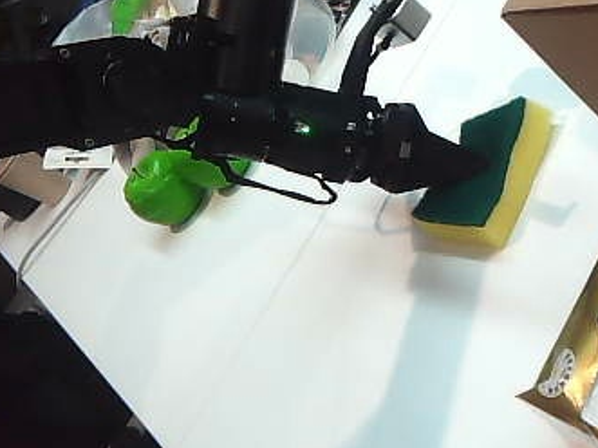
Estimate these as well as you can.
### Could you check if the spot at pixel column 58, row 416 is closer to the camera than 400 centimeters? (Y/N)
Y

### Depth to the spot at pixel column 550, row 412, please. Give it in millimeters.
It's 365 millimeters away.

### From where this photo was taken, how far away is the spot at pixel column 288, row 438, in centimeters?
Around 60.2 centimeters.

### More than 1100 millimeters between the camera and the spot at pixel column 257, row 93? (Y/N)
N

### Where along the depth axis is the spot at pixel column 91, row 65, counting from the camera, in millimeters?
Approximately 478 millimeters.

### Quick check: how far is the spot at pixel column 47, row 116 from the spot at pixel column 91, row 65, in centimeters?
3.7 centimeters or so.

